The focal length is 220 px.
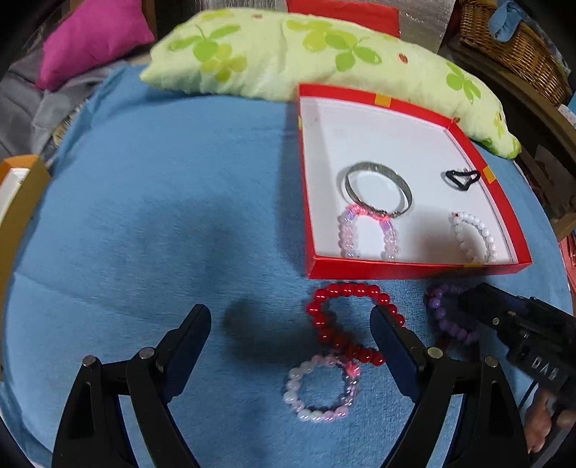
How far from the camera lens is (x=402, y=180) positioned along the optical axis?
0.190 m

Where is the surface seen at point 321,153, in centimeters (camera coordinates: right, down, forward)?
(3.3, -8.0, 21.0)

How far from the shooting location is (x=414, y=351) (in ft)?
0.219

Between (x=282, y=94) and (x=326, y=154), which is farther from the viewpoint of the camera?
(x=282, y=94)

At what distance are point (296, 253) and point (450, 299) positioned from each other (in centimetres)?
13.1

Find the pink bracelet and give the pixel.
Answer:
(322, 390)

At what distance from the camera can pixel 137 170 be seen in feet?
0.645

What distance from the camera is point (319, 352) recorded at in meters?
0.121

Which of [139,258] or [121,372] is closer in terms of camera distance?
[121,372]

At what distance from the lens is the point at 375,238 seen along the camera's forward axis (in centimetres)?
16.1

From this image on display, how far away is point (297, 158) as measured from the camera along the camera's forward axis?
210 millimetres

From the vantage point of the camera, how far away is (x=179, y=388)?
63 millimetres

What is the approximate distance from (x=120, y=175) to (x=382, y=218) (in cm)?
27.0

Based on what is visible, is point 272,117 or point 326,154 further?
point 272,117

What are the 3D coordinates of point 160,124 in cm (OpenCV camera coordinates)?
(-17.7, -15.6, 24.7)

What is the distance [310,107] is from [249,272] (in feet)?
0.769

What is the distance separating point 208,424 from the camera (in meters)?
0.092

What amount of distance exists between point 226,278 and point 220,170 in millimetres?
106
